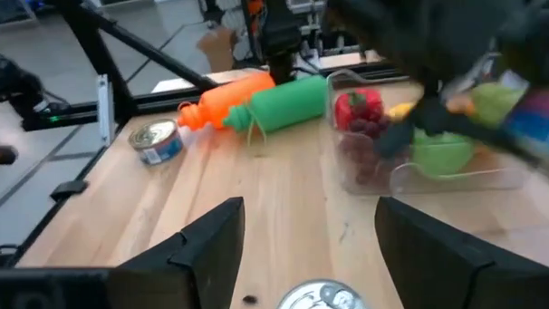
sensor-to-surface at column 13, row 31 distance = 489 centimeters.
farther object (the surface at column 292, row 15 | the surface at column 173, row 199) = The surface at column 292, row 15.
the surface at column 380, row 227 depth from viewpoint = 10 centimeters.
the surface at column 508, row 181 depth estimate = 35 centimeters.
